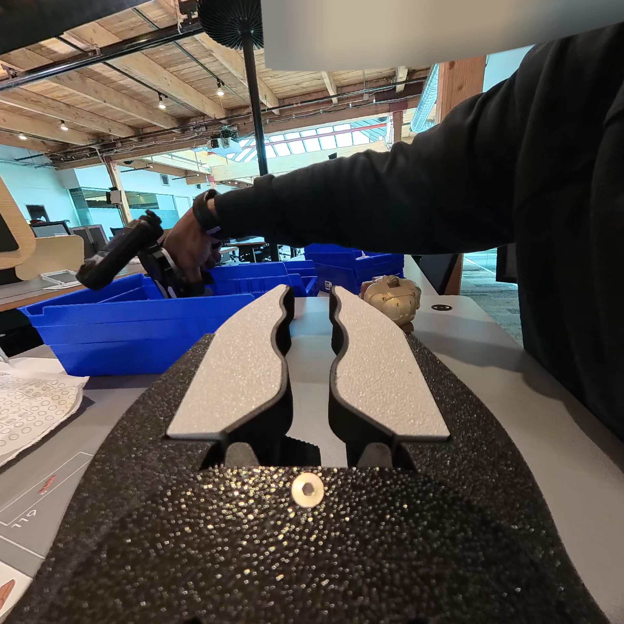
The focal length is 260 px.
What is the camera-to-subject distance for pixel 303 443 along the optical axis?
21.4 centimetres

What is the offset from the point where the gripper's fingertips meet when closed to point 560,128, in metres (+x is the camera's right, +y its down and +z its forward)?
(0.199, -0.135, 0.066)

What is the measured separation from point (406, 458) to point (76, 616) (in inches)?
2.33

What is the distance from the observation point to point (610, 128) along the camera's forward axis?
0.172 metres

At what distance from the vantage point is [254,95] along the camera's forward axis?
4.286 ft

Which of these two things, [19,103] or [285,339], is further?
[19,103]

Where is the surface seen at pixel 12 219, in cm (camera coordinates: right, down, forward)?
(-44.2, -13.6, 38.6)

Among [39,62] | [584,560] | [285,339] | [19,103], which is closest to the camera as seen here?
[285,339]

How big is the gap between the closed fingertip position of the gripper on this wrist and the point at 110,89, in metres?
6.836

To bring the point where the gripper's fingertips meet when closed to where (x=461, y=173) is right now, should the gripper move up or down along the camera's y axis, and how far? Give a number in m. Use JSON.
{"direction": "up", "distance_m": 0.141}

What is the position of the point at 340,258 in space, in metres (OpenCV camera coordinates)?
(0.086, -0.163, 0.793)

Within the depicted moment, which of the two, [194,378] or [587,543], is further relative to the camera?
[587,543]

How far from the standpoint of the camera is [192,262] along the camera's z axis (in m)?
0.399

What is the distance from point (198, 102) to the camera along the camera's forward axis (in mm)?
4875

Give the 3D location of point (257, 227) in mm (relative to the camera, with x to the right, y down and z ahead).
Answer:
(-79, -123, 381)

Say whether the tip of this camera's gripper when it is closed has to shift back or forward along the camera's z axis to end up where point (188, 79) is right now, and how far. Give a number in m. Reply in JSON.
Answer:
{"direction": "forward", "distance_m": 4.387}

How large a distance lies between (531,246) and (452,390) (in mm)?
262

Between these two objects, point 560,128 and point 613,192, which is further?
point 560,128

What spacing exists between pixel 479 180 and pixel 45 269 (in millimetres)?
2098

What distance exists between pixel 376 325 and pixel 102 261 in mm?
379

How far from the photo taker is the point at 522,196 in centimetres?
24.7

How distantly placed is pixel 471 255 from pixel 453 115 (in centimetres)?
498.1

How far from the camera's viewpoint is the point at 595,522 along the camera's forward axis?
0.484ft

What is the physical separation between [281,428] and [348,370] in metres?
0.026

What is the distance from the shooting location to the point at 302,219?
1.205ft

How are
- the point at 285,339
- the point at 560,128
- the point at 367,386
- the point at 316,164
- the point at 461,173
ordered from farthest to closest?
the point at 316,164 > the point at 461,173 > the point at 560,128 > the point at 285,339 > the point at 367,386

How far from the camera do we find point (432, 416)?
0.218ft
